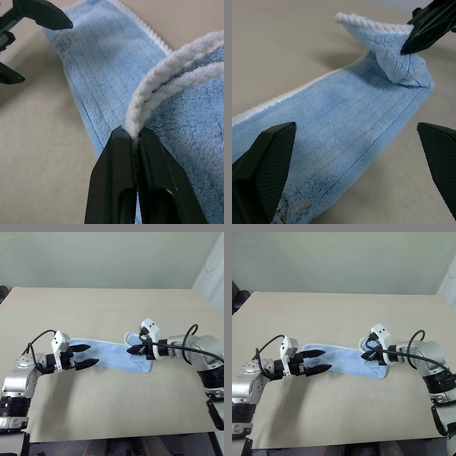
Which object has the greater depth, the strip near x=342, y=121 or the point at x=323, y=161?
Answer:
Of the strip near x=342, y=121 and the point at x=323, y=161, the one sitting further away is the strip near x=342, y=121.
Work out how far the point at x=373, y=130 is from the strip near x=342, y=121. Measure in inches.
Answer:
Measured in 3D, the distance from the point at x=373, y=130 to the strip near x=342, y=121 is 1.2 inches.
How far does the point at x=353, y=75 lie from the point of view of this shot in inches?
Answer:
From where the picture was taken, the point at x=353, y=75 is about 9.0 inches away.
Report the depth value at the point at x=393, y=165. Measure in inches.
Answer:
The camera's distance to the point at x=393, y=165 comes out to 6.2 inches.
